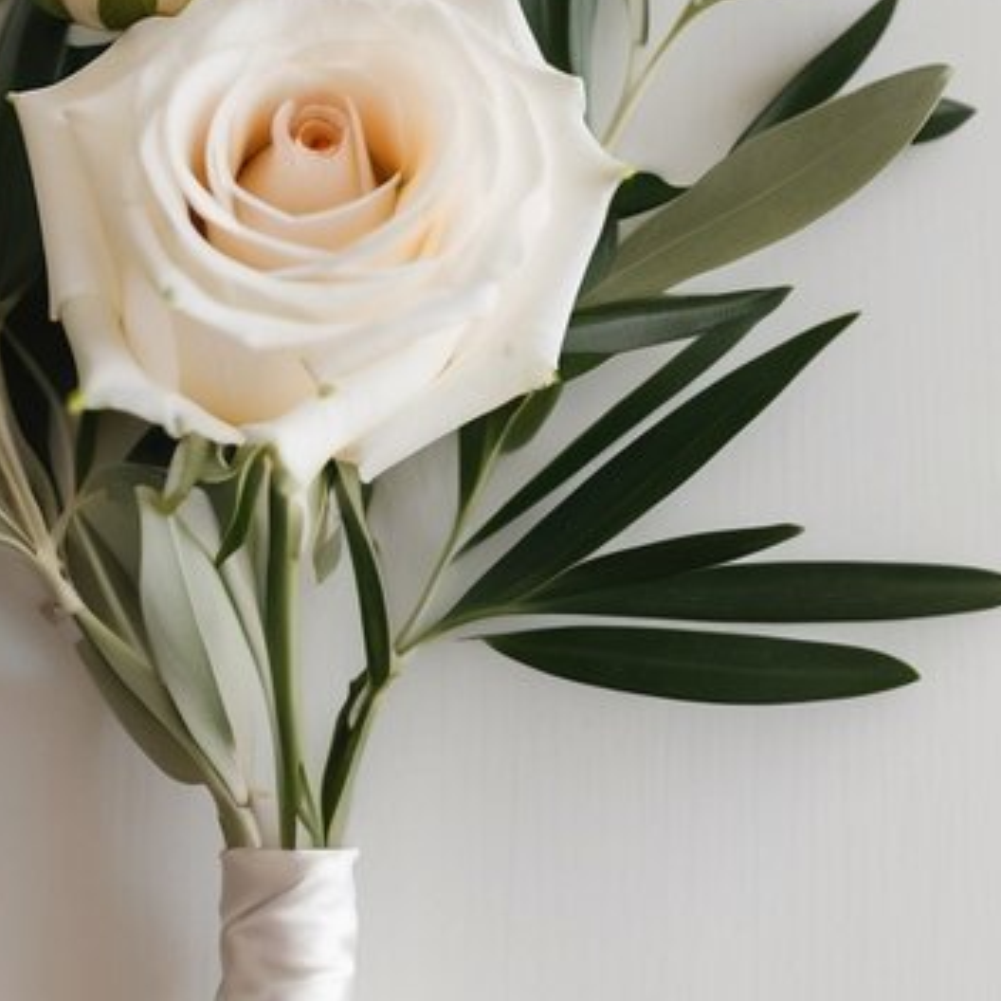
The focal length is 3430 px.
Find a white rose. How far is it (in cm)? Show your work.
Location: (319, 209)
Edges: (49, 257), (609, 160)
Size in pixels = sqrt((609 - 49)^2 + (257 - 160)^2) = 568 px
Real size ≈ 5.6 cm
Depth = focal length * real size / size in pixels = 3430 * 5.6 / 568 = 33.8 cm
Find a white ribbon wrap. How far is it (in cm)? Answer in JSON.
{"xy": [285, 976], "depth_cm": 36.2}
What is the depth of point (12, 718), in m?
0.388
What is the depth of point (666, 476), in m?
0.377
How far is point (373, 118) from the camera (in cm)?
34.4
